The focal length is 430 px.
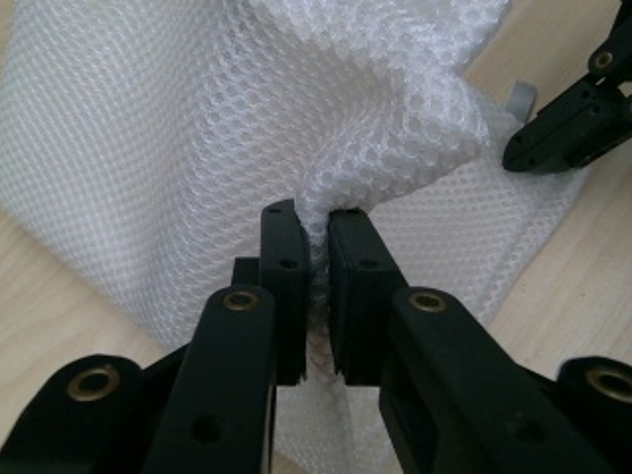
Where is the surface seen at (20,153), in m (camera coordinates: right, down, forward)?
(-0.118, -0.034, 0.160)

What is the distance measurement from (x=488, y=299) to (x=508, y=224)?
32 millimetres

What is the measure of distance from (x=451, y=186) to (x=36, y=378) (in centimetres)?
18.5

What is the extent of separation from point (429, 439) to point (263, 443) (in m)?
0.032

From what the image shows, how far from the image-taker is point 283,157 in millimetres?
115

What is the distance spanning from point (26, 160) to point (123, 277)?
0.203ft

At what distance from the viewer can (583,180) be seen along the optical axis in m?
0.188

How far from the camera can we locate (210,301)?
73mm

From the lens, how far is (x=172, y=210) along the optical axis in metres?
0.132

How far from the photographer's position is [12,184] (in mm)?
166

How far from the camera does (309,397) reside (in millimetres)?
110

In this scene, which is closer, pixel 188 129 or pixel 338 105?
pixel 338 105

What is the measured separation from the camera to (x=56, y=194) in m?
0.161

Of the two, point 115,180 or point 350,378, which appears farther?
point 115,180

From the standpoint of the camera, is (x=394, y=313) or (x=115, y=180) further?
(x=115, y=180)

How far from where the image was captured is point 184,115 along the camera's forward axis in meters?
0.126

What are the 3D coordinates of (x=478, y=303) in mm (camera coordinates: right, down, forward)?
(62, 25, 169)

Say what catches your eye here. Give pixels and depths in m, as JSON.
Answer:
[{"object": "bag", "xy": [257, 139], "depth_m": 0.114}]
